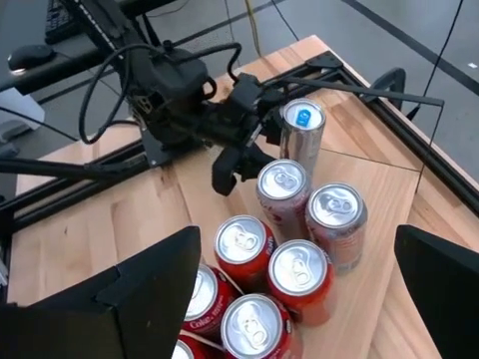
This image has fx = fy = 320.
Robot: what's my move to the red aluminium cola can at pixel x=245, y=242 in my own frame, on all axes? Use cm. Left 3.6 cm / down 11.7 cm / forward 18.7 cm.
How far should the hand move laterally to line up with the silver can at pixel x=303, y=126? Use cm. Right 2.8 cm.
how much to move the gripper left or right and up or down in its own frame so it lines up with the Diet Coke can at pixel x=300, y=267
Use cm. Right 1.7 cm / down 12.5 cm.
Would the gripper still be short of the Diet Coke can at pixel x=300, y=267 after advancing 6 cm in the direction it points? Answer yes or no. Yes.
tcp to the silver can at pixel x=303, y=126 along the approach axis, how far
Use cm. 29.0 cm.
